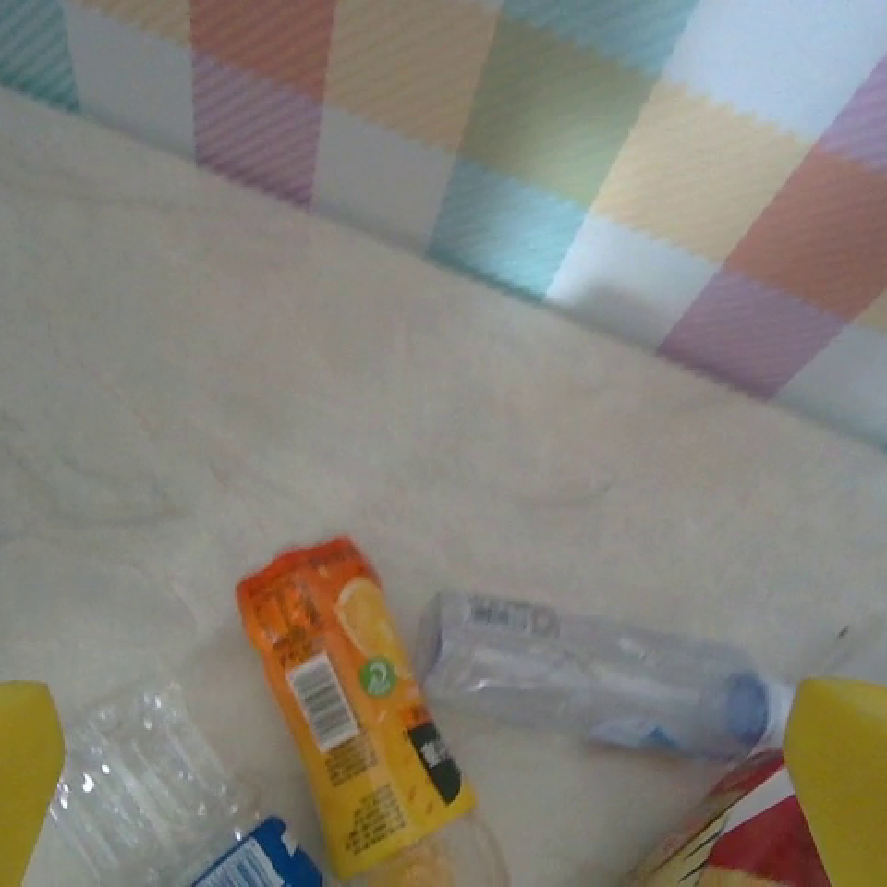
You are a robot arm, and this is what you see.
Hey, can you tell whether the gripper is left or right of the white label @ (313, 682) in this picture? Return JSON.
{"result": "right"}
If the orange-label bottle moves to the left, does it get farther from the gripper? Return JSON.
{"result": true}
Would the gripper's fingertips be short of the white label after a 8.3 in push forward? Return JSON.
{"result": false}
